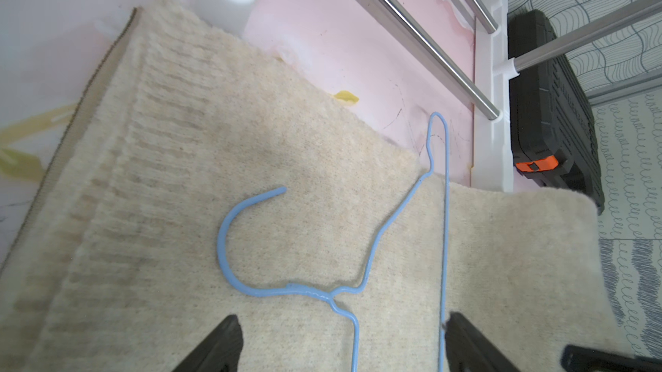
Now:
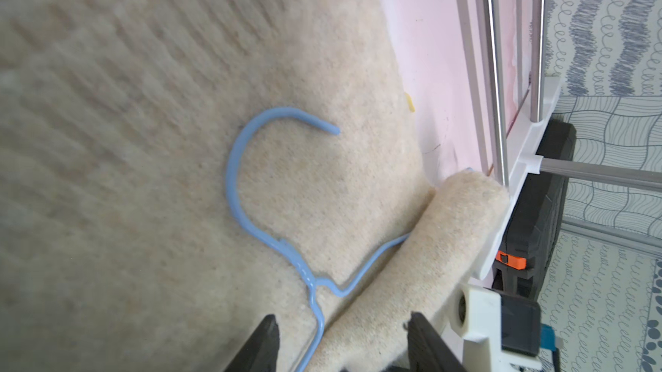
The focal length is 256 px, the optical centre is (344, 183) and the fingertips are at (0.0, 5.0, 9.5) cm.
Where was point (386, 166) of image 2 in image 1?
[342, 162]
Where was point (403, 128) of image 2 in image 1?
[344, 126]
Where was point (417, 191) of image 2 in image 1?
[387, 163]
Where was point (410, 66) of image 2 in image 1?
[336, 72]
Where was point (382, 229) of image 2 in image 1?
[368, 208]
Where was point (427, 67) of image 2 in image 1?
[352, 62]
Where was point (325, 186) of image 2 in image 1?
[295, 203]
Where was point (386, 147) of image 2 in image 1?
[334, 149]
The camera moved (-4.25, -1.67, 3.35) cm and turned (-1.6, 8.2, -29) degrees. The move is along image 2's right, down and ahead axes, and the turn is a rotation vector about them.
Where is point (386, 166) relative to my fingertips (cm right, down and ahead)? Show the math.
Match in image 1: (342, 162)
Lens distortion: small
Without the rotation = (342, 162) rotated by (1.6, -8.2, 29) degrees = (319, 147)
Shift in x = 319 - 386 = -67 px
Pixels from centre = 319 - 344 = -25 px
Depth = (focal length * move right - pixels from centre * move ahead) / shift = (256 * (-4.25) - (-25) * 3.35) / (-67) = (-1088 - (-83.75)) / (-67) = -1004.25 / (-67) = 15.0 cm
Right of the camera = (x - centre x) * depth / focal length = (386 - 344) * 15.0 / 256 = 2.5 cm
Down from the camera = (y - centre y) * depth / focal length = (166 - 183) * 15.0 / 256 = -1.0 cm
Offset = (right, down, depth) - fingertips = (2.5, -1.0, 15.0) - (0.0, 5.0, 9.5) = (2.5, -6.0, 5.5) cm
Between the fingers? no
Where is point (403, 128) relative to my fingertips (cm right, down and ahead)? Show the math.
Match in image 1: (344, 126)
Lens distortion: small
Without the rotation = (344, 126) rotated by (1.6, -8.2, 29) degrees = (338, 117)
Shift in x = 338 - 403 = -65 px
Pixels from centre = 338 - 344 = -6 px
Depth = (focal length * move right - pixels from centre * move ahead) / shift = (256 * (-4.25) - (-6) * 3.35) / (-65) = (-1088 - (-20.1)) / (-65) = -1067.9 / (-65) = 16.4 cm
Right of the camera ≈ 3.9 cm
Down from the camera ≈ -3.3 cm
Offset = (right, down, depth) - fingertips = (3.9, -3.3, 16.4) - (0.0, 5.0, 9.5) = (3.9, -8.3, 6.9) cm
Between the fingers? no
